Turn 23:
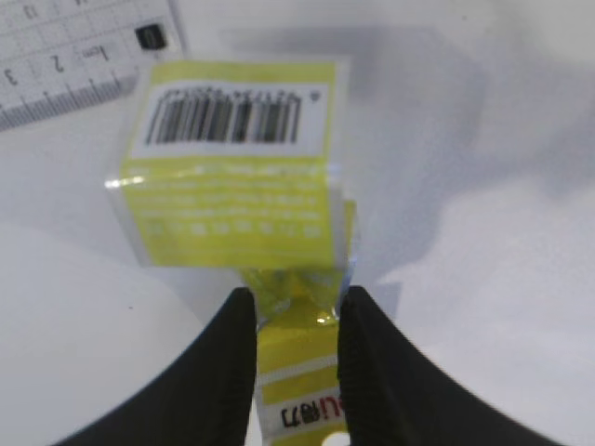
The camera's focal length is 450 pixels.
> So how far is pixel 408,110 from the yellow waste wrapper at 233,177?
My estimate is 5.1 cm.
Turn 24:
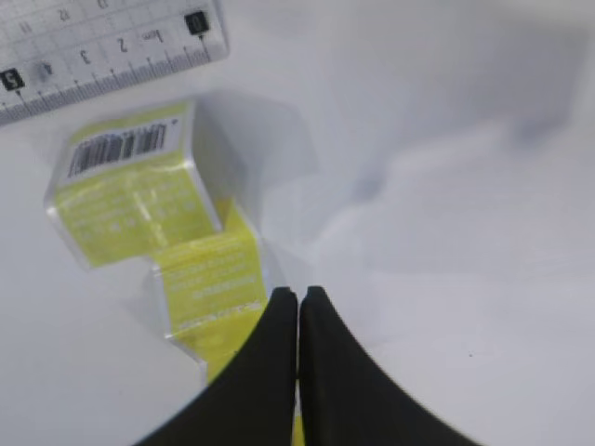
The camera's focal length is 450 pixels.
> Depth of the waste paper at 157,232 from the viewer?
Roughly 11.1 cm.
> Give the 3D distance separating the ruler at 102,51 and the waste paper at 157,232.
Close to 5.0 cm.
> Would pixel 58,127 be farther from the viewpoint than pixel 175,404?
No.
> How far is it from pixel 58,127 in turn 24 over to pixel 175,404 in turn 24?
Roughly 11.5 cm.
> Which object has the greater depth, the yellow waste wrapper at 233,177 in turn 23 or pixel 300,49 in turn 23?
pixel 300,49 in turn 23
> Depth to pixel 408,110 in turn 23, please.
Looks like 10.6 cm.
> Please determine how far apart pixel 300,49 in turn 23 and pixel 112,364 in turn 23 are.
Best guess: 10.7 cm.
